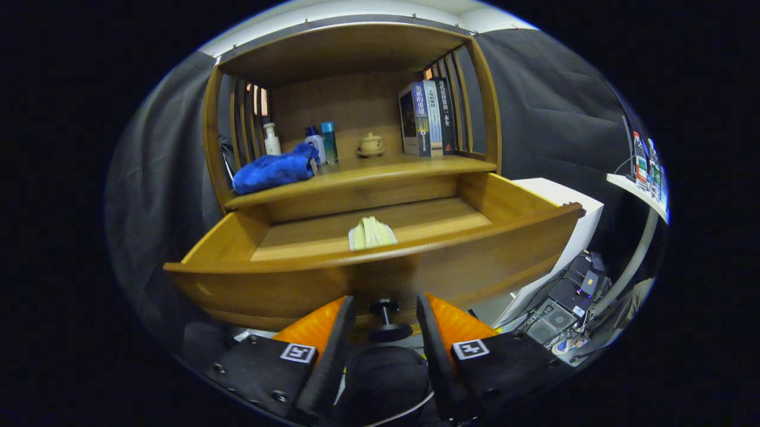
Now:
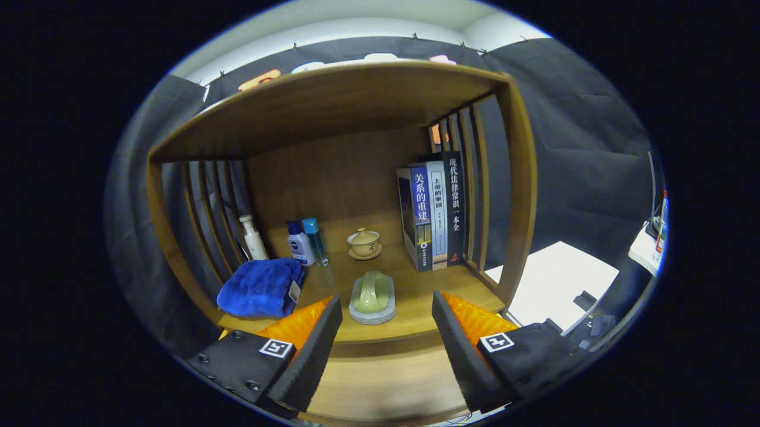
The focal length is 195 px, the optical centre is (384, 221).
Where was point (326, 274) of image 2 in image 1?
[339, 166]
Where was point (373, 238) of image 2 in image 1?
[380, 137]
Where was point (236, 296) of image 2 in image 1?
[256, 171]
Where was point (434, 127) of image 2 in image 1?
[428, 70]
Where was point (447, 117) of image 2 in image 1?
[437, 61]
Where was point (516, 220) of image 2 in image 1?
[484, 98]
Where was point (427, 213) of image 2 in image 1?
[425, 109]
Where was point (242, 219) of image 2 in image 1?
[266, 125]
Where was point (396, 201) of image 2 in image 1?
[397, 118]
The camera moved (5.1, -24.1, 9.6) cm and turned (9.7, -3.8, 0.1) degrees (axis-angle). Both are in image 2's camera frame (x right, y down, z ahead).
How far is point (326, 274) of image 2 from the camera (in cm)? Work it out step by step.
Match in image 1: (339, 166)
Lens distortion: too large to triangulate
Depth ≈ 45.5 cm
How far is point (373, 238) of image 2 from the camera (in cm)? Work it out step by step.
Match in image 1: (380, 137)
Lens distortion: too large to triangulate
Depth ≈ 49.2 cm
